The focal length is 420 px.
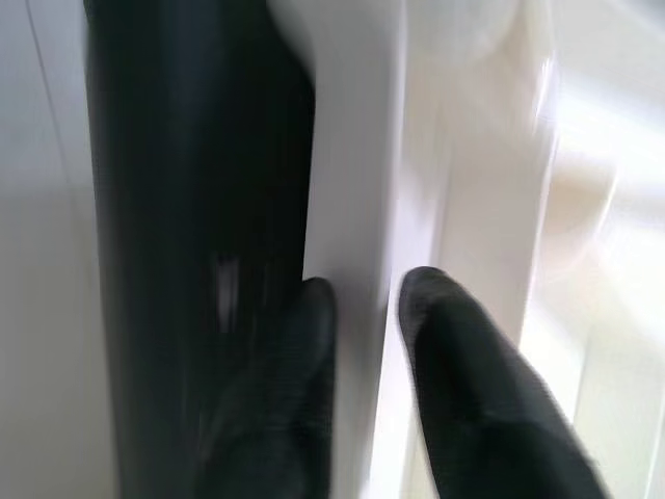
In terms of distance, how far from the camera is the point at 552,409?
0.06 m

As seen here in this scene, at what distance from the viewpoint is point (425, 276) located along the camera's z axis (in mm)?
85

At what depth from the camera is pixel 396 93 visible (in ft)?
0.30

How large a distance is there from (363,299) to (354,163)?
1.24 inches

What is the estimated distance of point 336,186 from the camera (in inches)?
4.06

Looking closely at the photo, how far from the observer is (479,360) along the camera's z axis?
2.59 inches

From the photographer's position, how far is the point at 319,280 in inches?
3.42

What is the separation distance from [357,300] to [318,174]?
0.111 ft

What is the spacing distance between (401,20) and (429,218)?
8.1 centimetres

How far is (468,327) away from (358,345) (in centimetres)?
3.0

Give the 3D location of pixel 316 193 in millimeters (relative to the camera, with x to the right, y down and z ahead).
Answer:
(-4, -13, 108)

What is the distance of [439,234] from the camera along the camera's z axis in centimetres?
16.1

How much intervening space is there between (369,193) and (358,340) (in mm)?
33

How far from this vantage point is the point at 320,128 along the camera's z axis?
0.10 meters

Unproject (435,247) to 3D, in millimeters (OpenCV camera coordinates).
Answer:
(41, 2, 162)

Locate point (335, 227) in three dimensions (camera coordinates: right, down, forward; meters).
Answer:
(0.001, -0.004, 0.102)

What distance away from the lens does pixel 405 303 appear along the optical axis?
85 mm
